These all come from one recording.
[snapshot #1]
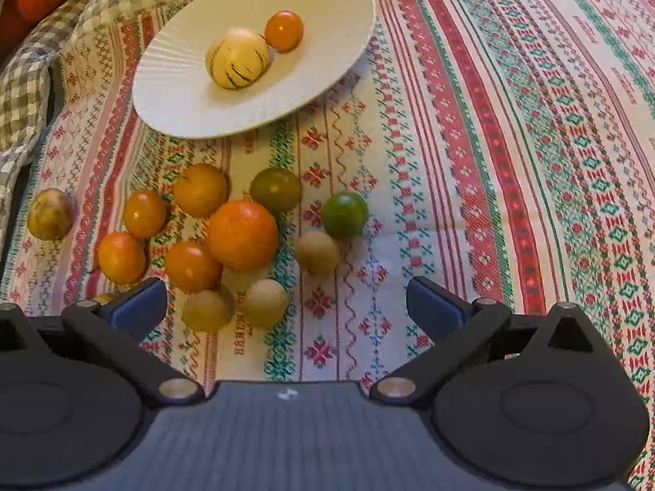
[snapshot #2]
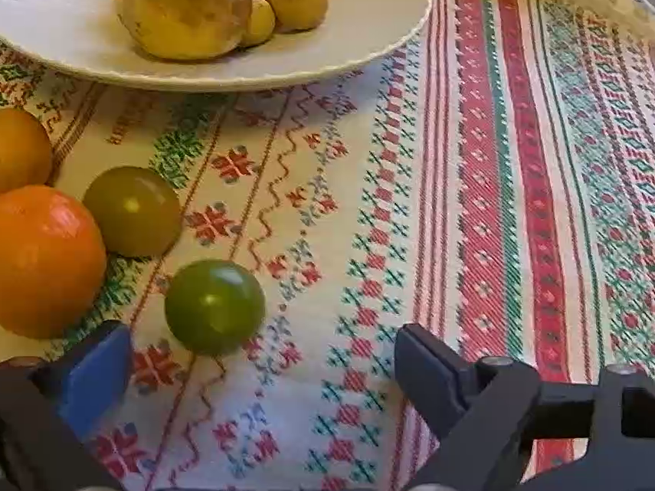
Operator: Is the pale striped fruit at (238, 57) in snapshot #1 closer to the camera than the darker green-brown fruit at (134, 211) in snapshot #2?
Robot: Nope
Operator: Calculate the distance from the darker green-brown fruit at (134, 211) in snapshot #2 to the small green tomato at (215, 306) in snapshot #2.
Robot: Around 4.3 centimeters
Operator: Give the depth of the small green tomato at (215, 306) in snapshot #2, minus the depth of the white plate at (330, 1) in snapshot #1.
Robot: -13.3 centimeters
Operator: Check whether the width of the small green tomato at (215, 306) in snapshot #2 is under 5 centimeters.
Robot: Yep
